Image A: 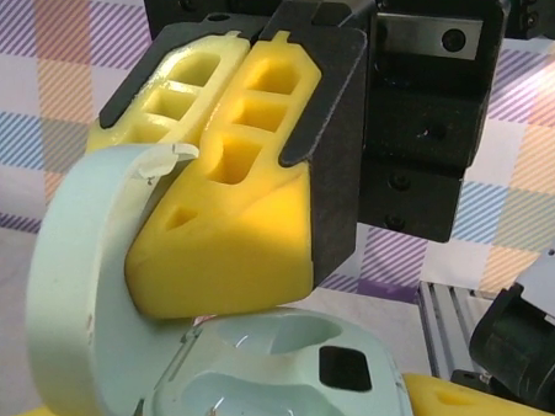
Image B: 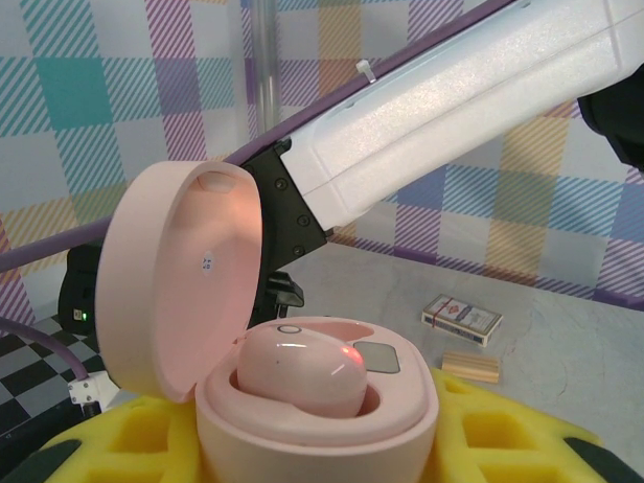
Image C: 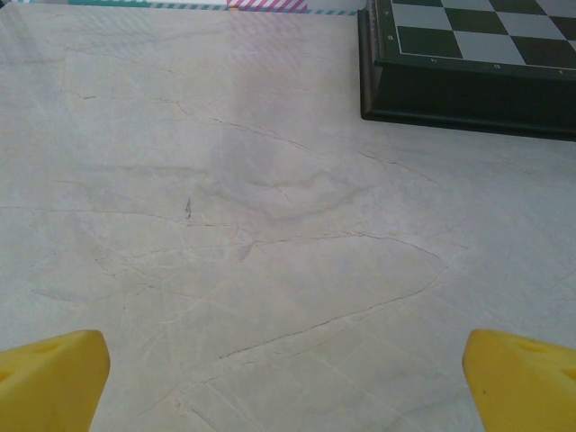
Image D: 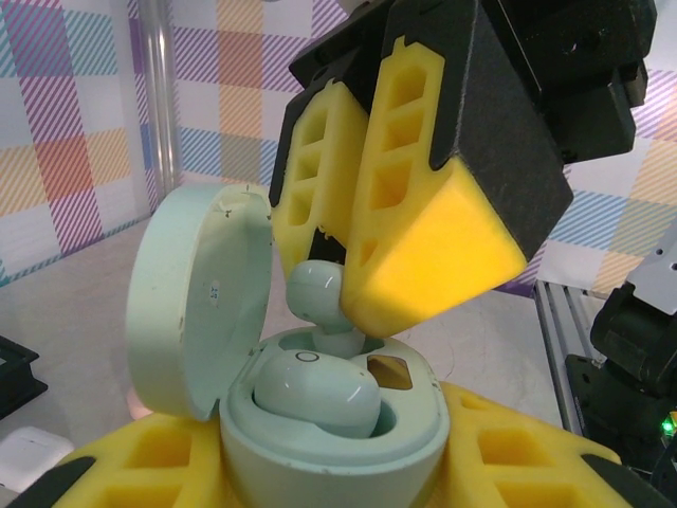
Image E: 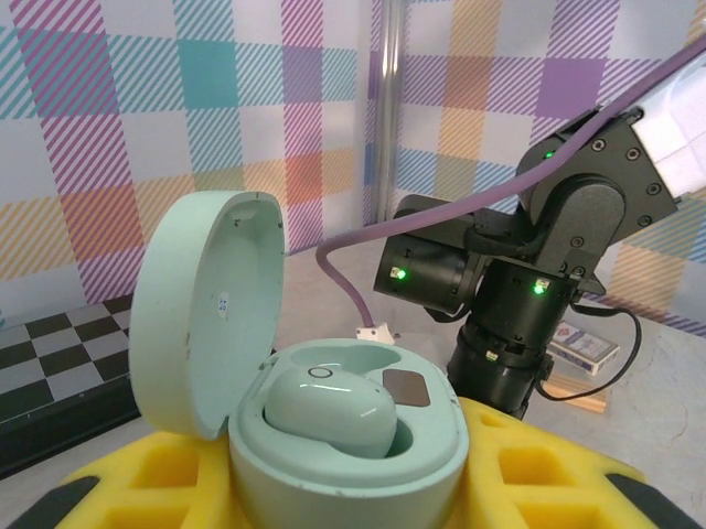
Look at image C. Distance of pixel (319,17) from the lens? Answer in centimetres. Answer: 35.6 cm
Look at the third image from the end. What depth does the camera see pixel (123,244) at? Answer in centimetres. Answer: 17.9 cm
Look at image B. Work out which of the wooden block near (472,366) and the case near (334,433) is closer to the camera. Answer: the case
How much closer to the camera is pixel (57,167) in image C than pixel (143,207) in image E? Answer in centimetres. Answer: 37.9 cm
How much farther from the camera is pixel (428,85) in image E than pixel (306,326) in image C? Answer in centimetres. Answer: 67.0 cm
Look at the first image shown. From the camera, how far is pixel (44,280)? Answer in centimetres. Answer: 6.0 cm
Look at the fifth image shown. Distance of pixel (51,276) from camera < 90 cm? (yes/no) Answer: yes
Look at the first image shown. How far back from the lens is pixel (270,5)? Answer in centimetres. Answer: 12.9 cm
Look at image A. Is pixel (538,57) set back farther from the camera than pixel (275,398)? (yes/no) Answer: yes
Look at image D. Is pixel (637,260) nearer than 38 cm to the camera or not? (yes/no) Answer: no
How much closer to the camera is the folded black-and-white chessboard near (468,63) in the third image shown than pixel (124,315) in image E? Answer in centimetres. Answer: 28.1 cm
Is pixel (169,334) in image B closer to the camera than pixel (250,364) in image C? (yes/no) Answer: yes
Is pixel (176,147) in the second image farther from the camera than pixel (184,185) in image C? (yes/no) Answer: yes
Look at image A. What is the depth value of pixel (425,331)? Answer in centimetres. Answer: 60.9 cm
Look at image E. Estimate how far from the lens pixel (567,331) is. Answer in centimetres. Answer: 54.5 cm
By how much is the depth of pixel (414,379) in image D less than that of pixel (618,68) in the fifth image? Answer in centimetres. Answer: 54.2 cm
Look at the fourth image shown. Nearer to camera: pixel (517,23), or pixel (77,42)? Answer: pixel (517,23)
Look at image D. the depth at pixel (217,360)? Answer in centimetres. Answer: 7.5 cm
